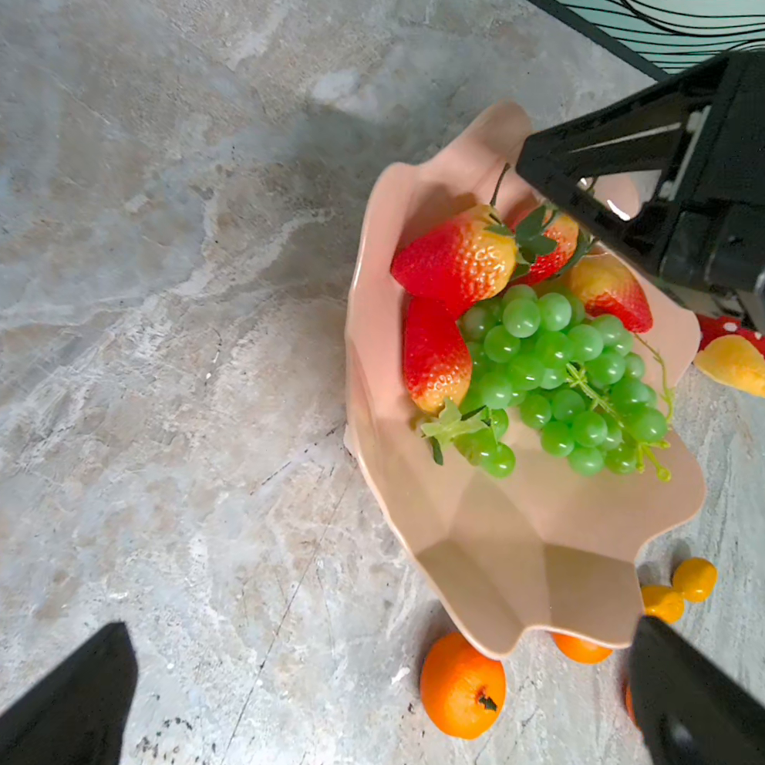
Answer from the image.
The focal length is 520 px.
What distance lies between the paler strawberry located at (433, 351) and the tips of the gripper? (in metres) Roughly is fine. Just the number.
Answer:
0.17
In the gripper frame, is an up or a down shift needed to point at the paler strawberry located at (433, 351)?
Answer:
down
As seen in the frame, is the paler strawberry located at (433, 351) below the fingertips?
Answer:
no
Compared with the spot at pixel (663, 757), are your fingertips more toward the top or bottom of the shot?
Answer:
top
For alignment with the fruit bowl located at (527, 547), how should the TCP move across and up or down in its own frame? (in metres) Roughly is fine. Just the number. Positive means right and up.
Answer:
(+0.08, -0.13)
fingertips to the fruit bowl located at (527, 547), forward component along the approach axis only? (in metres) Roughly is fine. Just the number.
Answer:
0.14
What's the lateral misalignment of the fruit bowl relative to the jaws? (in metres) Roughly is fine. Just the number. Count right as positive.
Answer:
+0.08
